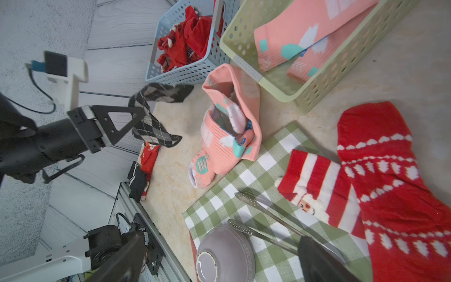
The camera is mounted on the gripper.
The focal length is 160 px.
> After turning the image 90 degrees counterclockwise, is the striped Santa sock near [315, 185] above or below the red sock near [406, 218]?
below
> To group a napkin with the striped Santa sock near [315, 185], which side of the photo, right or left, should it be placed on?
right
